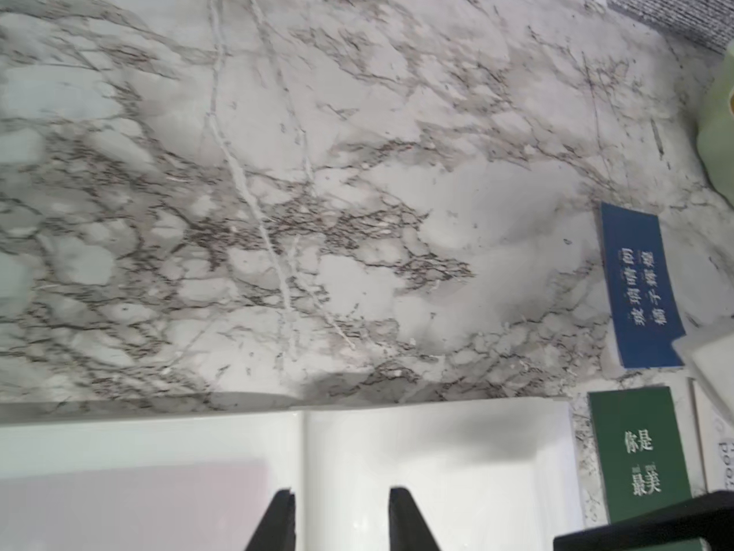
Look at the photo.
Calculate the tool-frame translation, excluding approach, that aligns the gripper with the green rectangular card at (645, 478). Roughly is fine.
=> Move the gripper 25 cm to the right and 18 cm down.
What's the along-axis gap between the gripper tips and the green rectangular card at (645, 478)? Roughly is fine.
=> Around 15 cm to go.
